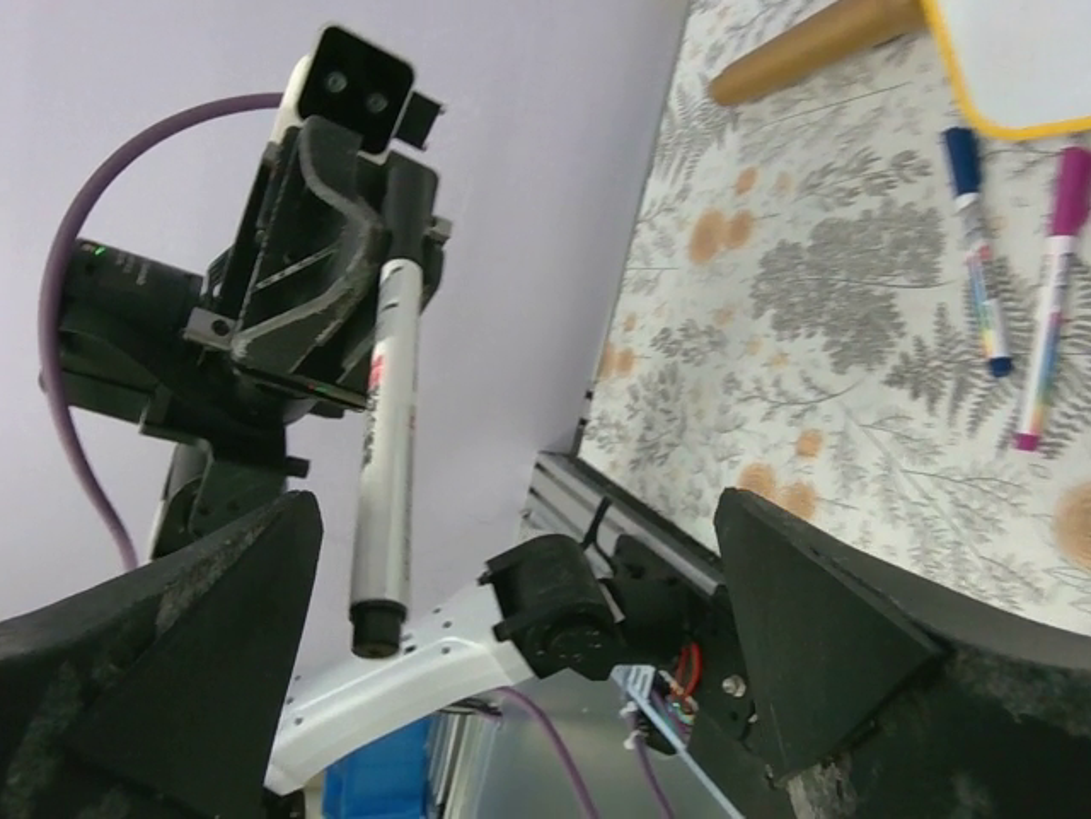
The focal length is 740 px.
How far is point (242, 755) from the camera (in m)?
0.110
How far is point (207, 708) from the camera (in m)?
0.098
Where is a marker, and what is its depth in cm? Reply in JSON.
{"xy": [1079, 161], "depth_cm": 33.3}
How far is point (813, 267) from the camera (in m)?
0.488
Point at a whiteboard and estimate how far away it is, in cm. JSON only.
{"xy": [1059, 63], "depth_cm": 31.3}
